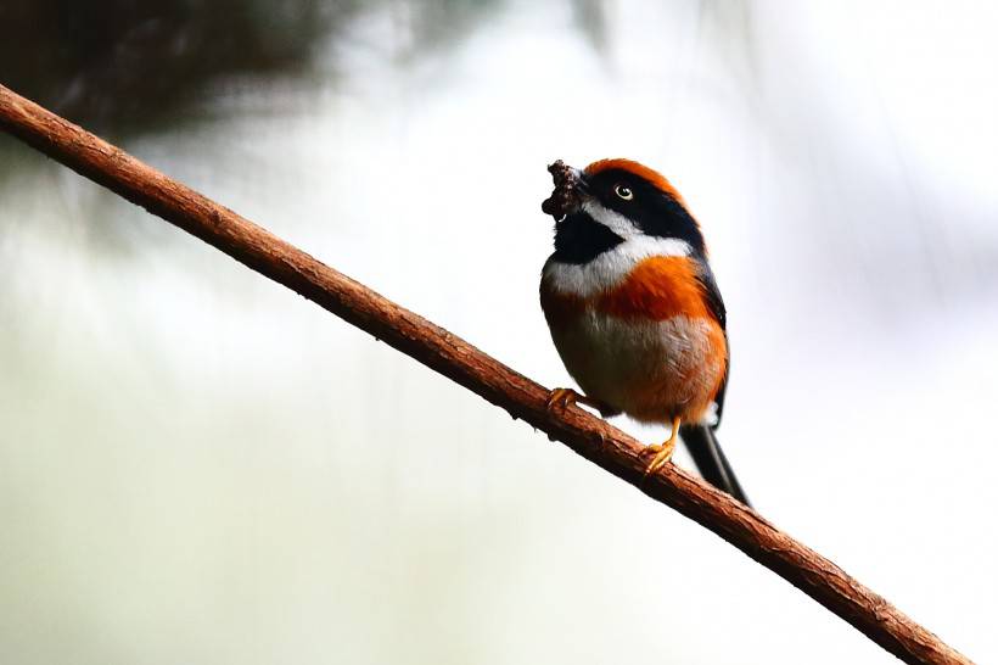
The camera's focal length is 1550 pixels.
true width of the bird at (x=638, y=309):
0.038 m
